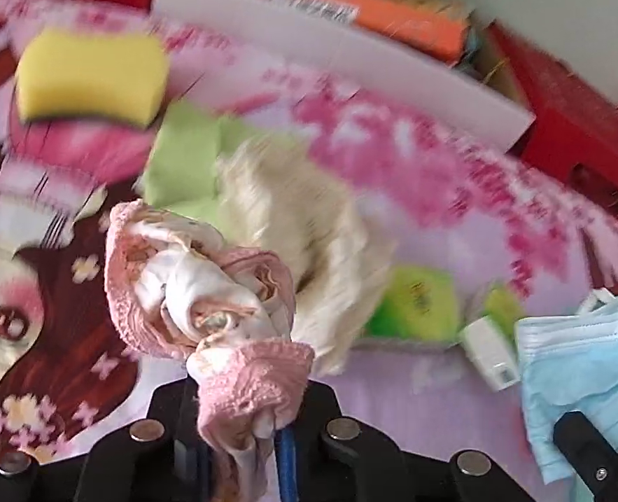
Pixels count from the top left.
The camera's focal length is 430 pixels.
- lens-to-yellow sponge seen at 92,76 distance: 21.8 cm
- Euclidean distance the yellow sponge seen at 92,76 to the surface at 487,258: 29.7 cm
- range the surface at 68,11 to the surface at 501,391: 44.9 cm
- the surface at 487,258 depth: 30.6 cm
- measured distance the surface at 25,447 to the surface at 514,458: 26.2 cm
